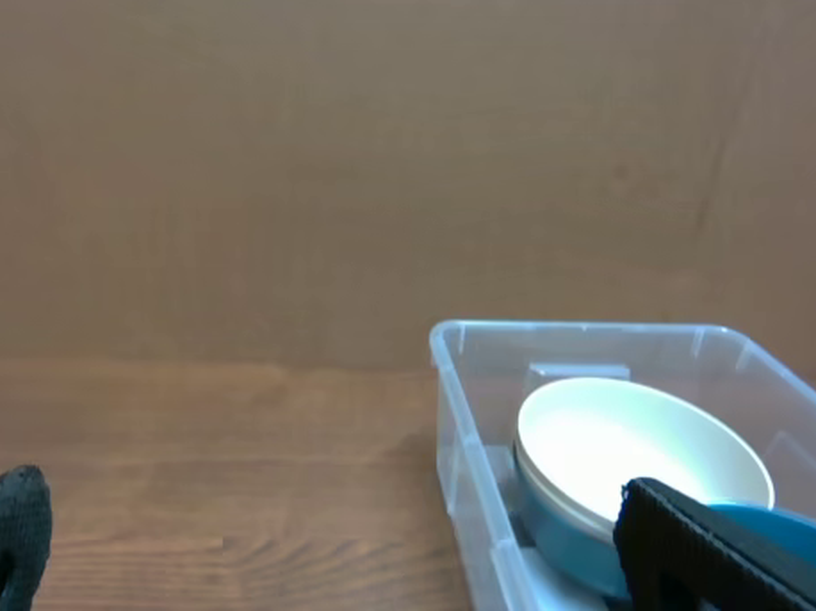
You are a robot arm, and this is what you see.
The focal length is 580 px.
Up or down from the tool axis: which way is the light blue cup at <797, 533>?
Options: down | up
down
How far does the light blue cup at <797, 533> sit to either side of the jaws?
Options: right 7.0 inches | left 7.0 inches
right 7.0 inches
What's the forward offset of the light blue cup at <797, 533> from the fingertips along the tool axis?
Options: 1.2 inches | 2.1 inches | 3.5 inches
3.5 inches
